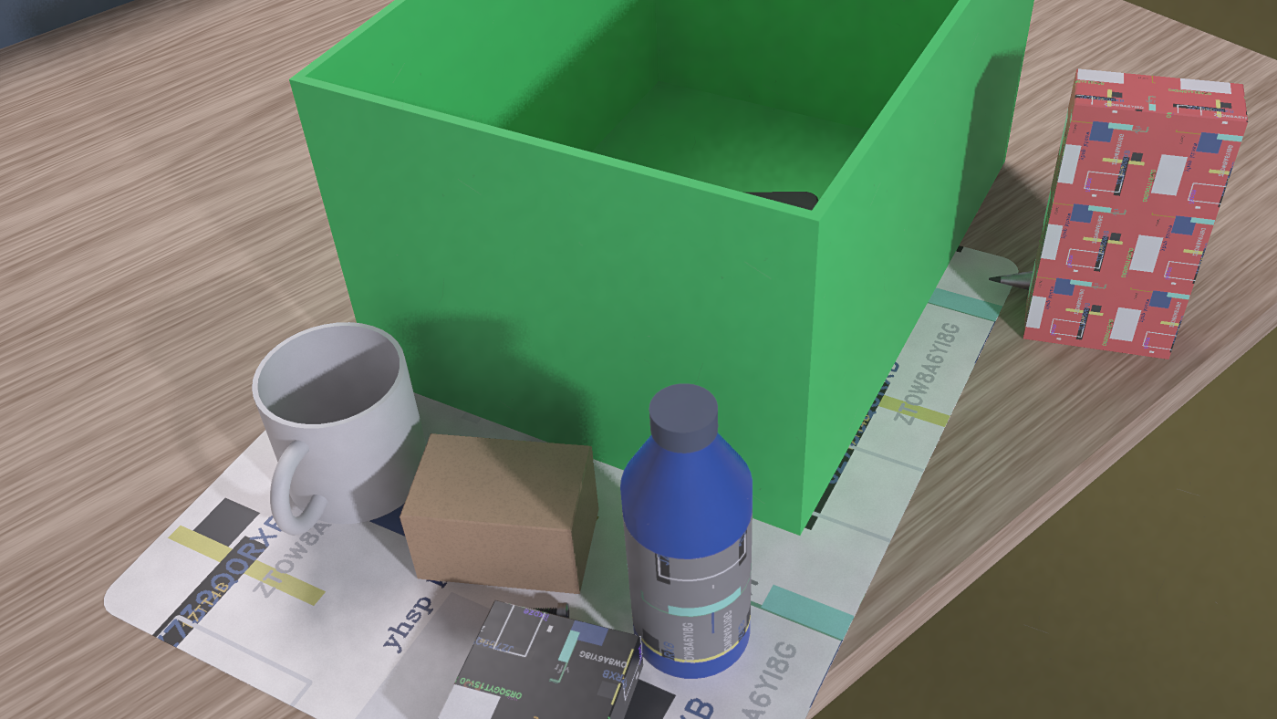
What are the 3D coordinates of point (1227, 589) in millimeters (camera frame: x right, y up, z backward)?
(775, -303, -1635)

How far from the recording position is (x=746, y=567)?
59.7 cm

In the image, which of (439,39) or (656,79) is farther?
(656,79)

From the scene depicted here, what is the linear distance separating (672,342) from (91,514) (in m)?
0.368

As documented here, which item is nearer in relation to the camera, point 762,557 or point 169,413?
point 762,557

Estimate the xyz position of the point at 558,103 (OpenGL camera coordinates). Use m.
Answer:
(-0.058, 0.187, -0.909)

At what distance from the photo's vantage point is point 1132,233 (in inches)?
28.64

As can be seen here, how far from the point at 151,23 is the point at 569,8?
513mm

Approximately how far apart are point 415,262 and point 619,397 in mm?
140

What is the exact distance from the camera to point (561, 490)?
2.155 feet

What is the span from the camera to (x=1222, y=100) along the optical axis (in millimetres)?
677

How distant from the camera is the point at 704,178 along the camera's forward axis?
944mm

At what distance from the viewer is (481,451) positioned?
680 mm

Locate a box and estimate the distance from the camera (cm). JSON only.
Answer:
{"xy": [502, 513], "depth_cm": 64.8}

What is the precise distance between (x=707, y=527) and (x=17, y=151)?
764 mm

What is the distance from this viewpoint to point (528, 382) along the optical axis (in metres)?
0.728

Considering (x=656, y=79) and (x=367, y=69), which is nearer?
(x=367, y=69)

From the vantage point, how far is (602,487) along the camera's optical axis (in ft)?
2.393
